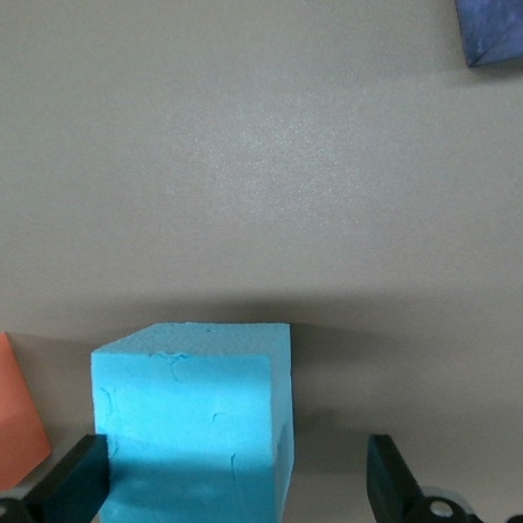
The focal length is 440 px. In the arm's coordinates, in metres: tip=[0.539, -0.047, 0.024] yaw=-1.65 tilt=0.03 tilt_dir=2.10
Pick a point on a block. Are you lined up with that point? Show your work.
Block: pixel (192, 428)
Going straight down, the gripper lands at: (239, 444)
Gap right in the picture ~ -0.011 m
Gap up in the picture ~ 0.021 m
Picture right, in the arm's axes = (cos(yaw), sin(yaw)) = (cos(-1.65), sin(-1.65)) = (-0.079, -0.997)
Picture up, in the arm's axes = (-sin(yaw), cos(yaw)) = (0.997, -0.079)
Move = gap right * picture right + gap up * picture up = -0.011 * (-0.079, -0.997) + 0.021 * (0.997, -0.079) = (0.022, 0.009) m
Goal = tip + move = (0.539, -0.047) + (0.022, 0.009) = (0.561, -0.038) m
Distance to move = sqrt(0.022**2 + 0.009**2) = 0.024 m
Lined up (within 0.02 m)? 0.024 >= 0.02, so no
